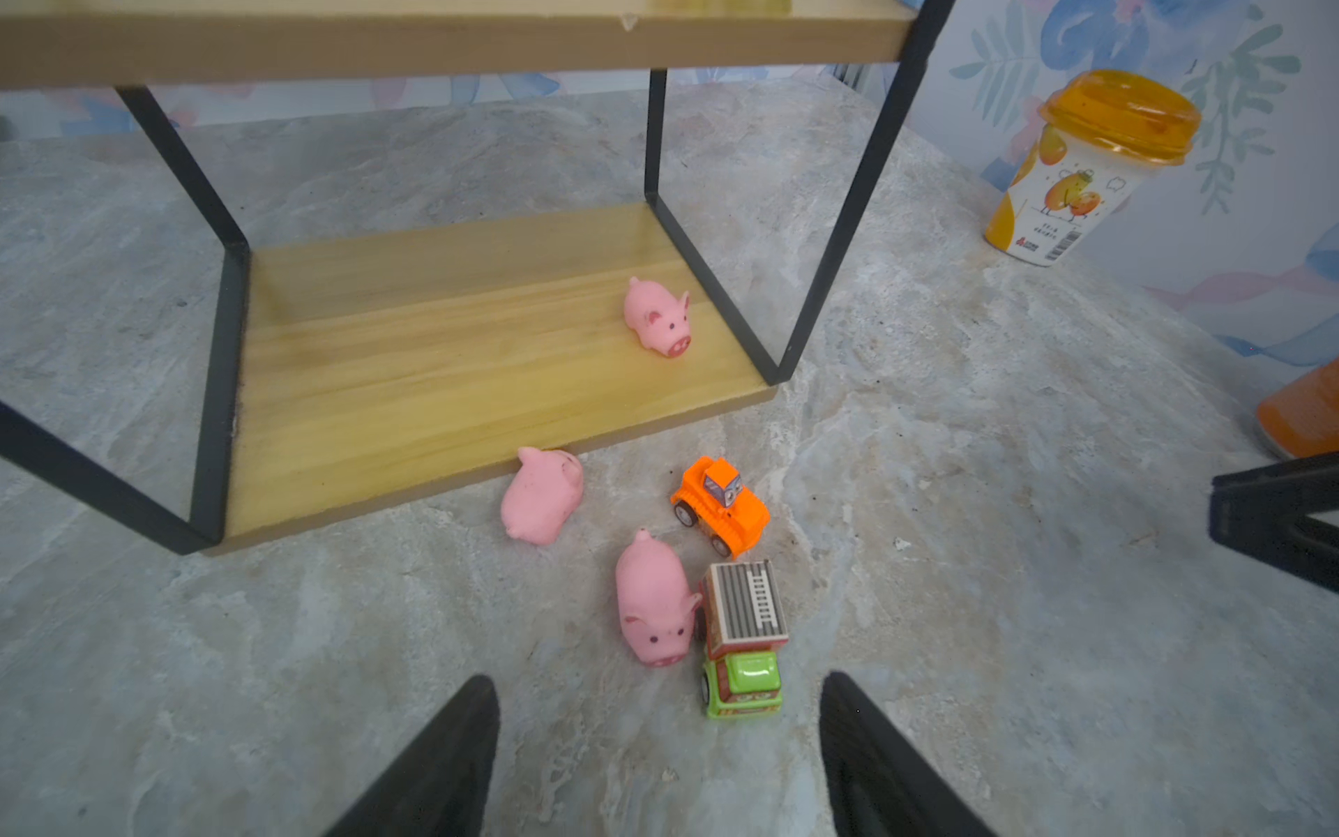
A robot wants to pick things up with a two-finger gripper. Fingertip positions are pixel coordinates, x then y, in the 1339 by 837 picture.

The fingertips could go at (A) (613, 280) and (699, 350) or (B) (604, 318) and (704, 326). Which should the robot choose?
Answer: B

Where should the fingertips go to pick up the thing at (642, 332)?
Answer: [[614, 342], [701, 315]]

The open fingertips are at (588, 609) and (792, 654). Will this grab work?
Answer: Yes

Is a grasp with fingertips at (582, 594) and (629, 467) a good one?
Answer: No

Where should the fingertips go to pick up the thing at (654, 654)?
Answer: [[687, 538], [697, 748]]

